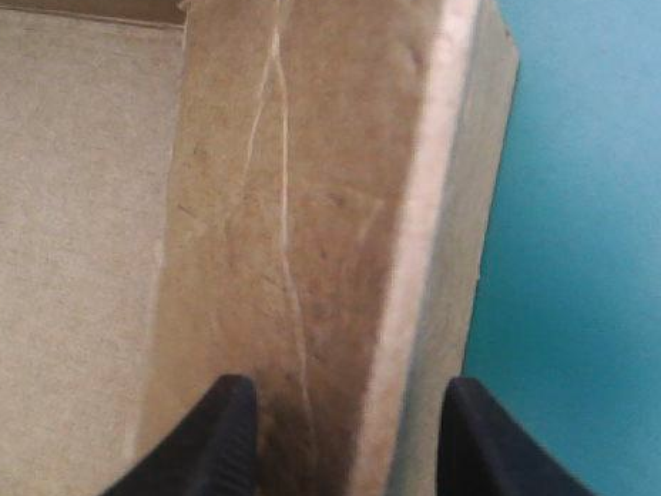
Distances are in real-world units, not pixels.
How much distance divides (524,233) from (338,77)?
0.100 metres

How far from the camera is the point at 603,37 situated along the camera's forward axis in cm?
18.5

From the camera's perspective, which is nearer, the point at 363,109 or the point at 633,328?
the point at 363,109

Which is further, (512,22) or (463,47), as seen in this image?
(512,22)

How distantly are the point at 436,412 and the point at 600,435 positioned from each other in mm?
71

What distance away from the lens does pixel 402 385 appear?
0.329ft

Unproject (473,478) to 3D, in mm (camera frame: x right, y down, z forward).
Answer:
(19, 31, 96)

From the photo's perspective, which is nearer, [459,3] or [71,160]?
[459,3]

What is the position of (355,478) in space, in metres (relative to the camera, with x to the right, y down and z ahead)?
(0.004, 0.034, 0.104)

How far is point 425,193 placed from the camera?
9.5 cm

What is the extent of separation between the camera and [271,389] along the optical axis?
0.124 meters

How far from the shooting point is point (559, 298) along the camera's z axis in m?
0.188

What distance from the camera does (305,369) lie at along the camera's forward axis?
116mm

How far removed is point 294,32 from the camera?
0.118 meters

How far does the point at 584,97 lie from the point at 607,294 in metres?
0.052

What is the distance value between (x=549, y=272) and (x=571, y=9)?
0.070 meters

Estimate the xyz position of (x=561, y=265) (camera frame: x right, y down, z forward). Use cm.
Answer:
(6.2, 0.5, 18.8)

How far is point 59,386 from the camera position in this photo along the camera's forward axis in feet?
0.740

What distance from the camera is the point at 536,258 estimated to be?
0.621 ft

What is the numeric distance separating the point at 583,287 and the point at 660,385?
0.031 meters

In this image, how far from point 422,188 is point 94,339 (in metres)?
0.156
